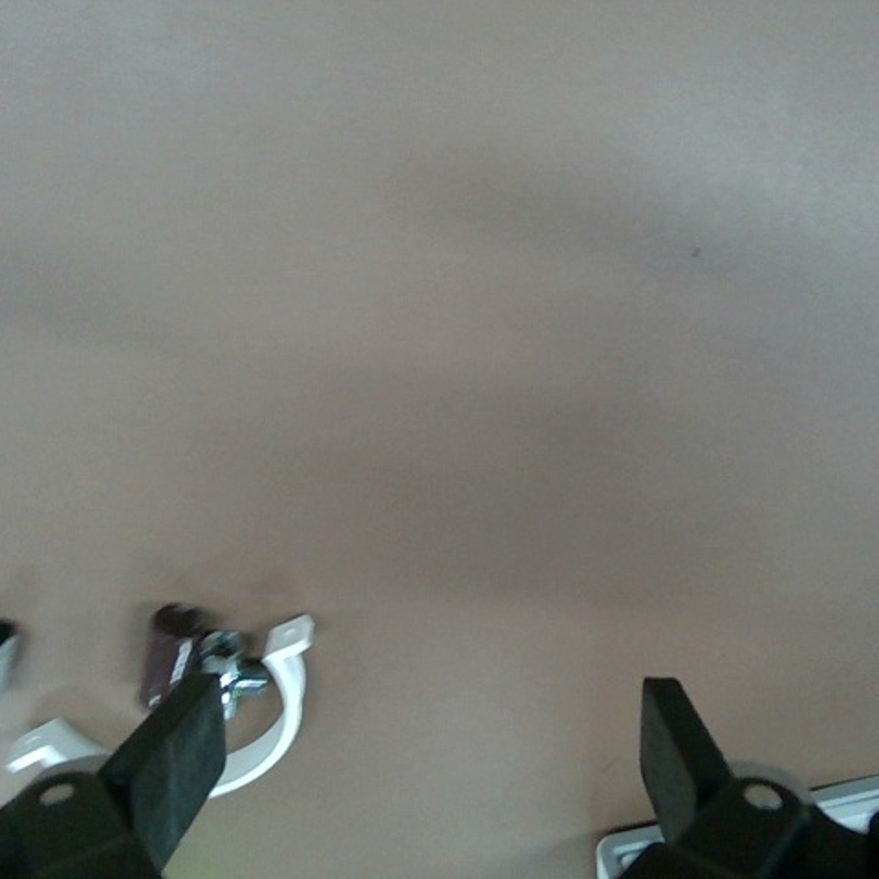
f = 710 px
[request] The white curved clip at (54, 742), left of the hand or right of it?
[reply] left
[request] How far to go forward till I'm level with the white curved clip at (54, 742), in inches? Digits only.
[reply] 10.0
